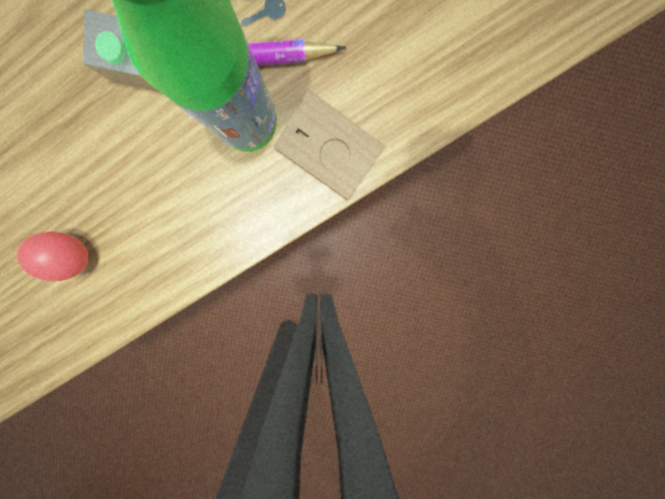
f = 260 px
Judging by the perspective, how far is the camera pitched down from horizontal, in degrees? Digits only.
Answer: 82
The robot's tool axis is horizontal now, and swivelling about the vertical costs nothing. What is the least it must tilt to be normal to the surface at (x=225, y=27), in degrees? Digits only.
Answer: 29
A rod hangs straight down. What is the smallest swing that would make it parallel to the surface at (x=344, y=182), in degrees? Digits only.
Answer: 90
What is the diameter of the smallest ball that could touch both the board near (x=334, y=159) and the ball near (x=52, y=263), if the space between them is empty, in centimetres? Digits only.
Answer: 24.9
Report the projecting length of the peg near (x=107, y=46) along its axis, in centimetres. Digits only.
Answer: 0.6
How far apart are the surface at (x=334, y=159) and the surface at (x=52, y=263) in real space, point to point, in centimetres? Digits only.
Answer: 32.3
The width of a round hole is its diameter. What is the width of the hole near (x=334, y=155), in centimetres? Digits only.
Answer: 3.5
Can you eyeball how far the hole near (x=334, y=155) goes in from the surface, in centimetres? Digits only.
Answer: 0.5
